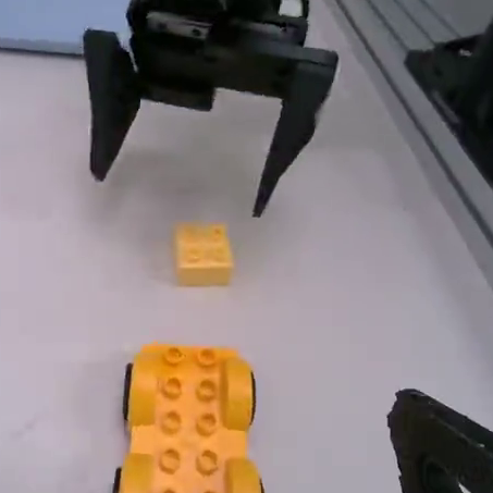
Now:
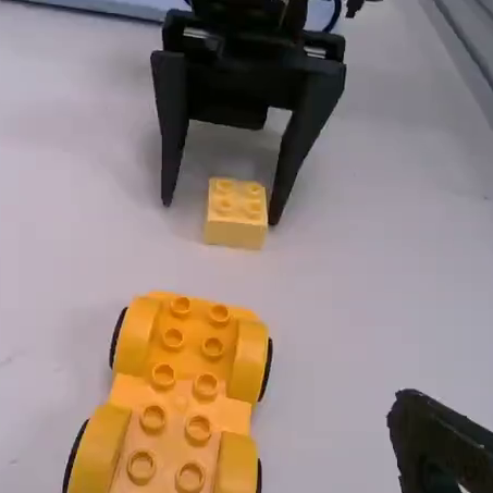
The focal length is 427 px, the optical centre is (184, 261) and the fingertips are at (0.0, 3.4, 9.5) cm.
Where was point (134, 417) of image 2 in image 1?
[154, 462]
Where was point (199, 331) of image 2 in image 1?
[193, 375]
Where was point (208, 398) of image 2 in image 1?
[210, 434]
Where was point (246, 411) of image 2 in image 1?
[242, 439]
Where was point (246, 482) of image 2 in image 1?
out of view
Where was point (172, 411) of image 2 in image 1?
[184, 451]
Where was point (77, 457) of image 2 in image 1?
out of view
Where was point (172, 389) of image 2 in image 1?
[180, 431]
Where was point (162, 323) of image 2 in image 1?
[162, 374]
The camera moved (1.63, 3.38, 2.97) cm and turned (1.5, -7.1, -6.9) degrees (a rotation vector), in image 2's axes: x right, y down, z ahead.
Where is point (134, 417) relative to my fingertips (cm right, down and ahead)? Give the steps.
Same point in image 1: (154, 462)
Lens distortion: small
Without the rotation = (154, 462) rotated by (-1.5, 7.1, 6.9) degrees = (182, 473)
Disparity in y = 473 - 417 = 56 px
Pixels from centre = 473 - 261 = 212 px
Depth = (focal length * move down - pixels from centre * move ahead) / disparity = (427 * 3.38 - 212 * 2.97) / 56 = (1443.26 - 629.64) / 56 = 813.62 / 56 = 14.5 cm
Right of the camera = (x - centre x) * depth / focal length = (134 - 184) * 14.5 / 427 = -1.7 cm
Down from the camera = (y - centre y) * depth / focal length = (417 - 261) * 14.5 / 427 = 5.3 cm
From the fingertips = (right, down, depth) - fingertips = (-1.7, 5.3, 14.5) - (0.0, 3.4, 9.5) = (-1.7, 1.9, 5.0) cm
Between the fingers? no
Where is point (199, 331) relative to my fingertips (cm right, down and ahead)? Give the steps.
Same point in image 1: (193, 375)
Lens distortion: small
Without the rotation = (193, 375) rotated by (-1.5, 7.1, 6.9) degrees = (232, 392)
Disparity in y = 392 - 331 = 61 px
Pixels from centre = 392 - 261 = 131 px
Depth = (focal length * move down - pixels from centre * move ahead) / disparity = (427 * 3.38 - 131 * 2.97) / 61 = (1443.26 - 389.07) / 61 = 1054.19 / 61 = 17.3 cm
Right of the camera = (x - centre x) * depth / focal length = (199 - 184) * 17.3 / 427 = 0.6 cm
Down from the camera = (y - centre y) * depth / focal length = (331 - 261) * 17.3 / 427 = 2.8 cm
From the fingertips = (right, down, depth) - fingertips = (0.6, 2.8, 17.3) - (0.0, 3.4, 9.5) = (0.6, -0.6, 7.8) cm
Between the fingers? no
